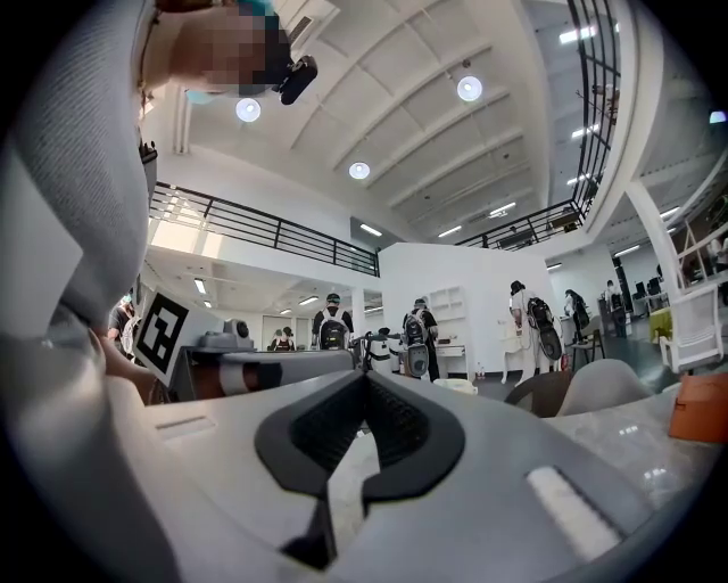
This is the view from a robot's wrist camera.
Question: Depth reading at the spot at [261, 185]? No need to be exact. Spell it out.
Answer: Three hundred thirty centimetres.

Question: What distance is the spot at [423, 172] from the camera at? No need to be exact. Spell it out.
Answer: Five hundred ten centimetres.

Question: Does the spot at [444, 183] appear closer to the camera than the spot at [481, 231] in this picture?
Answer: Yes.

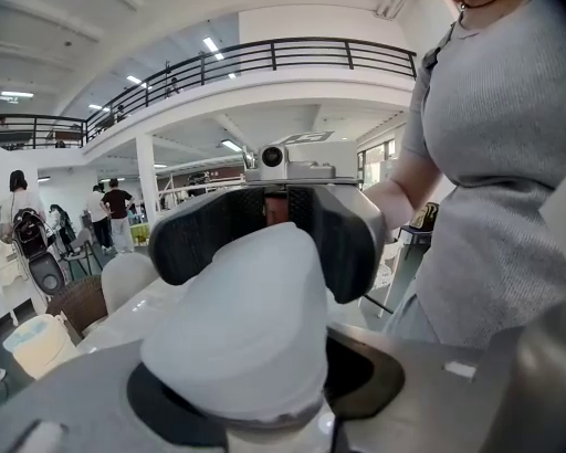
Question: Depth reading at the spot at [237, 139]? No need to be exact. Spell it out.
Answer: Four hundred fifty-two centimetres.

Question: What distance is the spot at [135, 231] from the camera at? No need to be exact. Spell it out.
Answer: Three hundred forty-six centimetres.

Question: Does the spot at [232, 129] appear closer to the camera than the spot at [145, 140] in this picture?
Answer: No.

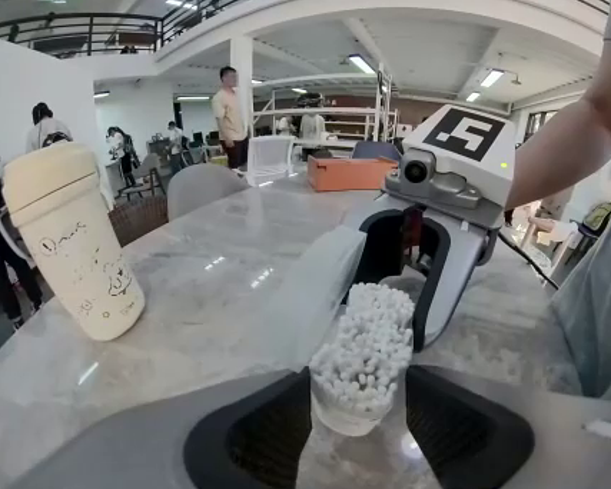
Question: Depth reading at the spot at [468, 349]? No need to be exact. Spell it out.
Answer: Fourteen centimetres.

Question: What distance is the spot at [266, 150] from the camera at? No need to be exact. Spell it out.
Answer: One hundred ninety-four centimetres.

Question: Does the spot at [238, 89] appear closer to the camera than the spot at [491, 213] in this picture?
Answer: No.

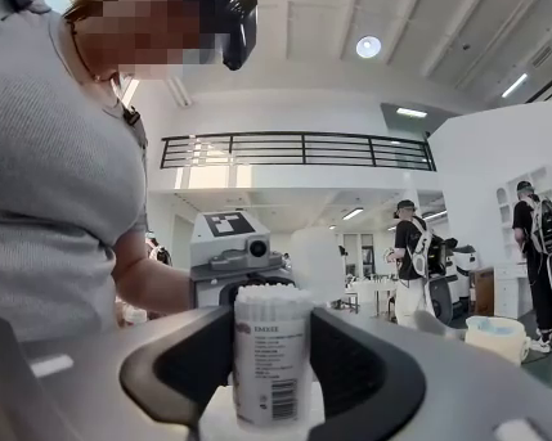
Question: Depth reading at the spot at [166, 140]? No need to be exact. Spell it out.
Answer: Three hundred seventy-four centimetres.

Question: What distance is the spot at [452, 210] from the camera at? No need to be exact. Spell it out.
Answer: Three hundred seven centimetres.

